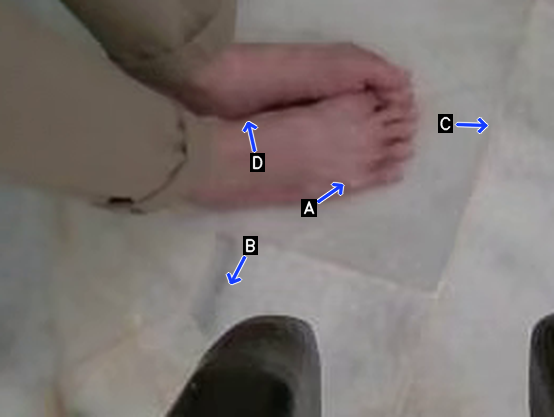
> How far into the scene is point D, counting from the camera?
74.1cm
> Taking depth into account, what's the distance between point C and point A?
14.1cm
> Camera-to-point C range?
76.2cm
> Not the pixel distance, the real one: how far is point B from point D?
14.7cm
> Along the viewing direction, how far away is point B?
78.5cm
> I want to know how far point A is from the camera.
75.7cm
